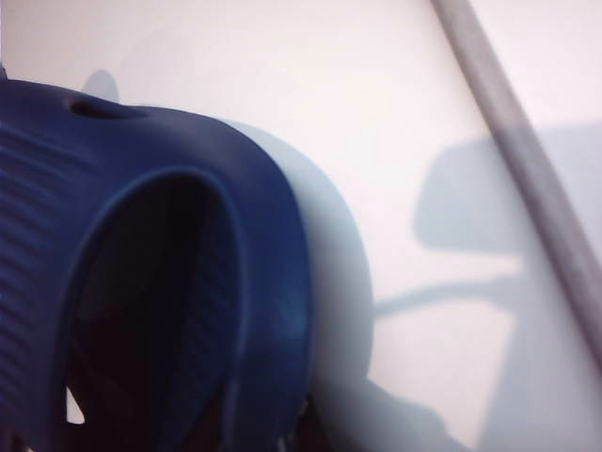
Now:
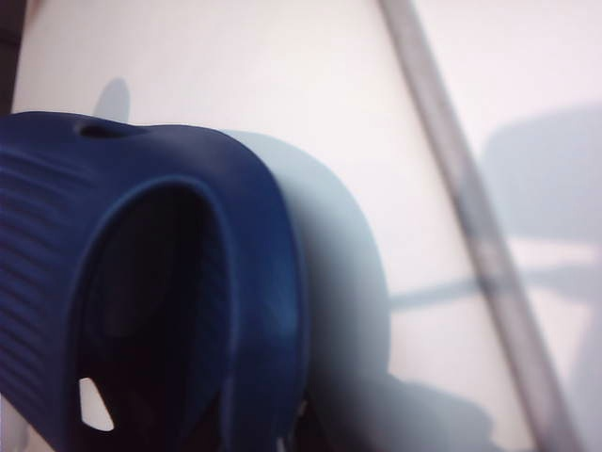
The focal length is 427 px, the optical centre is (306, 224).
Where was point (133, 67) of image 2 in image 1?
[111, 46]
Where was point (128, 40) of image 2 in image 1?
[106, 17]
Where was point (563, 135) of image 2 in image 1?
out of view
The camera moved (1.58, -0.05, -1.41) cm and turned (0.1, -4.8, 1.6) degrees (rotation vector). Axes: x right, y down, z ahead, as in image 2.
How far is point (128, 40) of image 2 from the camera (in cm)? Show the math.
In image 1: (106, 17)
Lens distortion: small
With the camera's turn undone = (106, 17) rotated by (-0.1, 4.8, -1.6) degrees = (143, 30)
Shift in x = 143 − 128 = 15 px
Pixels from centre = 143 − 306 = -163 px
Depth = (focal length × move right − pixels from centre × move ahead) ÷ shift = (427 × 1.58 − (-163) × (-1.41)) ÷ 15 = (674.66 − 229.83) ÷ 15 = 444.83 ÷ 15 = 29.7 cm
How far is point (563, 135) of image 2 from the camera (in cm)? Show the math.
In image 1: out of view, so can't triangulate
Depth by eye ≈ 8.5 cm
